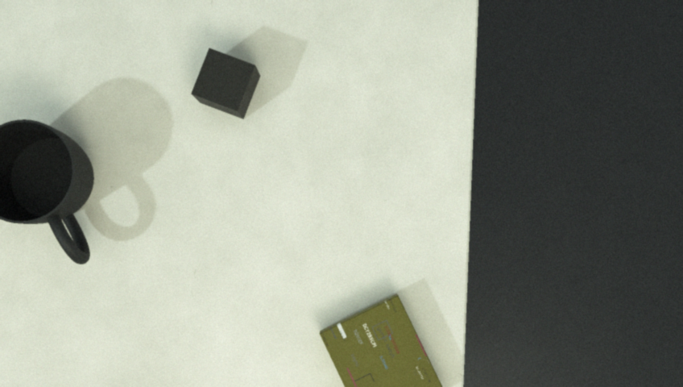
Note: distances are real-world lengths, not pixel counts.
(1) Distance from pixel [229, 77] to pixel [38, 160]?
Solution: 178 millimeters
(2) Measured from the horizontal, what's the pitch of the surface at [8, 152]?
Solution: 83°
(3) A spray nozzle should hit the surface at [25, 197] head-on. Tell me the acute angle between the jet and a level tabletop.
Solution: 90°
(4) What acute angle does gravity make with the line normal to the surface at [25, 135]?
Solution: 84°
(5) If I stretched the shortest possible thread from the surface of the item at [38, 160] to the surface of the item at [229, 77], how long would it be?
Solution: 98 millimeters
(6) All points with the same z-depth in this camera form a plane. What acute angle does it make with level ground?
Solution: 4°
